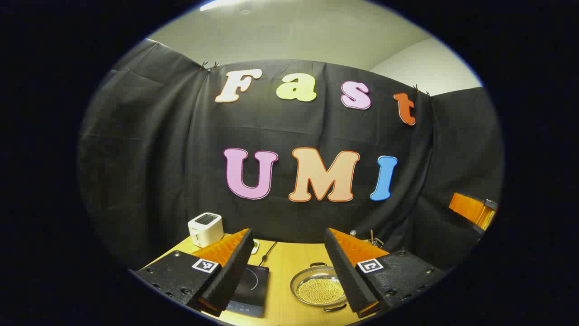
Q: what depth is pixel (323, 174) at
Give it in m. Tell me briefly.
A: It's 0.672 meters away.
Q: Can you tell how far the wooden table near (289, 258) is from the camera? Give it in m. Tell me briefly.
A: Looks like 0.570 meters.
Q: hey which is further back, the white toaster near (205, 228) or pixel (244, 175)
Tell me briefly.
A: Pixel (244, 175), by depth.
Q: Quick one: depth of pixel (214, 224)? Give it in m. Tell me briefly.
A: Estimated at 0.591 meters.
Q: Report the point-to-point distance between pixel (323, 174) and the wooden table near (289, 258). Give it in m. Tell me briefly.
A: Close to 0.507 meters.
